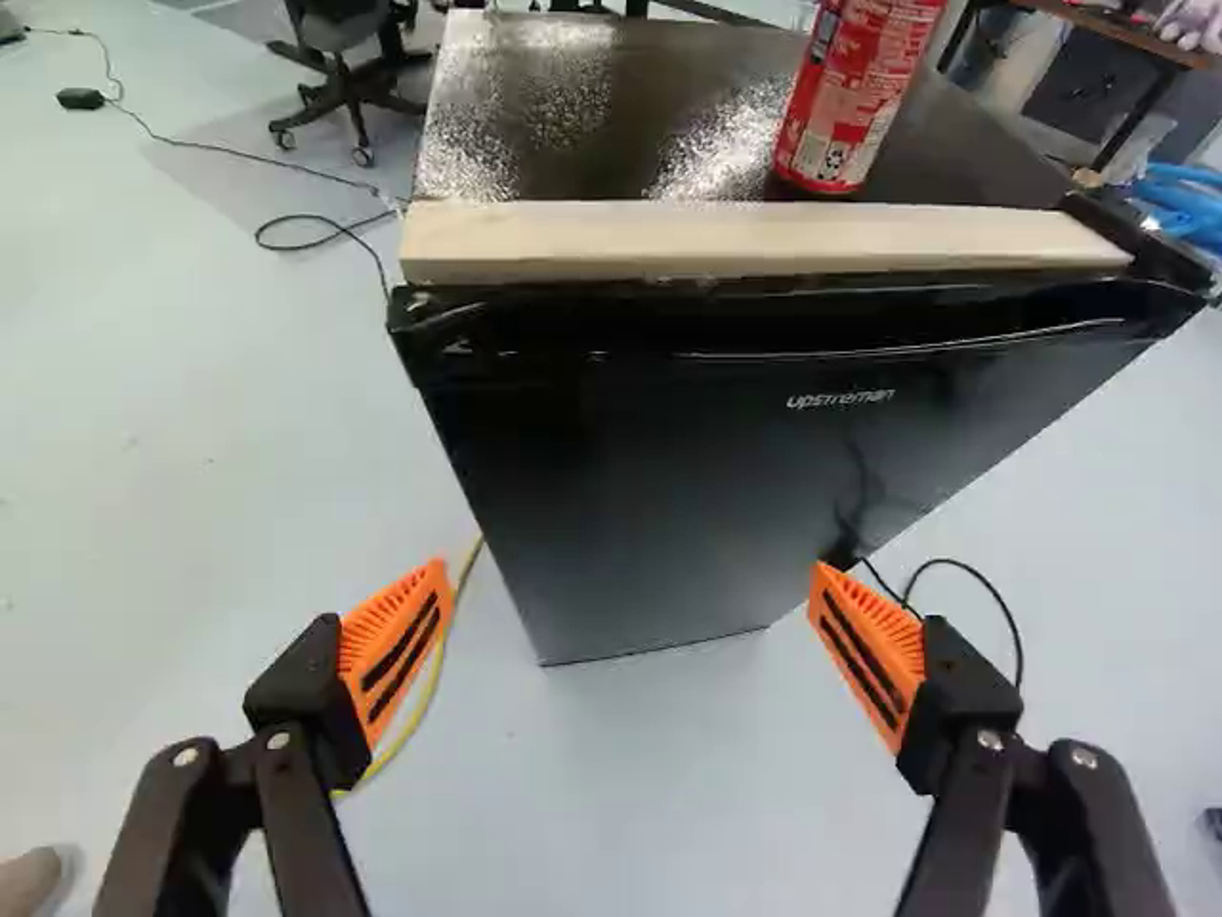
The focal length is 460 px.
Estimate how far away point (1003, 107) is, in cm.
237.3
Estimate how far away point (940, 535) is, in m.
1.112
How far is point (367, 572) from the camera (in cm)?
89.4
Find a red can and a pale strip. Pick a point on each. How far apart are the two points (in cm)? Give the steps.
Red can: pixel (854, 92), depth: about 22.8 cm
Pale strip: pixel (764, 237), depth: about 24.9 cm
Offset across the image: about 7.6 cm
Depth offset = 24.9 - 22.8 = 2.1 cm
Total distance = sqrt(offset across the image^2 + depth offset^2) = sqrt(7.6^2 + 2.1^2) = 7.9 cm
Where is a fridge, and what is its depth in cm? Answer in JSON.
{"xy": [650, 461], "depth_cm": 31.7}
